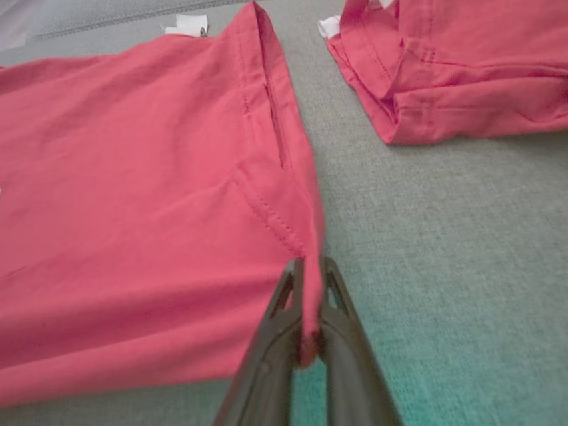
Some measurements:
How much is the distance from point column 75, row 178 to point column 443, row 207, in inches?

Approximately 6.8 in.

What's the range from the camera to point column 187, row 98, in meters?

Approximately 0.190 m.

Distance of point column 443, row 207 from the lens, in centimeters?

Approximately 14.0 cm.

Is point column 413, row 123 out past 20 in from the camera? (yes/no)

No.

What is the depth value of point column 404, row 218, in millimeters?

Approximately 138 mm.

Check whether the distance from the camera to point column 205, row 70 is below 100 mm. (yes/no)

No.

